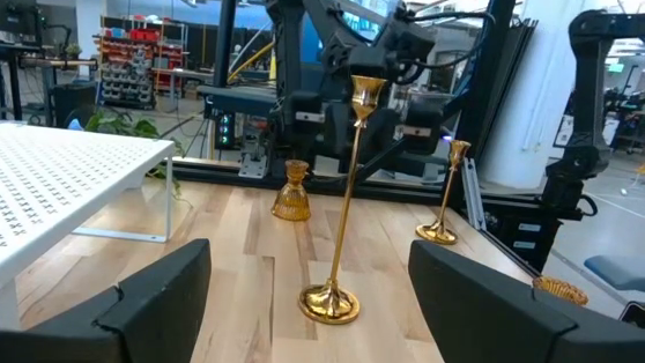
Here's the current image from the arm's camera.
Input: Would the gripper have to move left or right to meet the tall holder located at (327,303)?
Output: Right
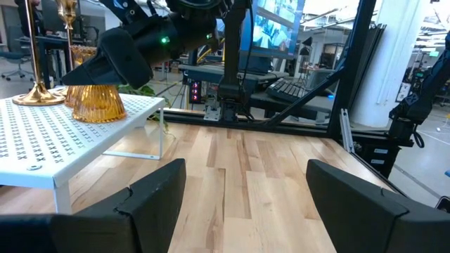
Input: Would the gripper have to move left or right to meet the tall holder located at (39,98)?
Output: Left
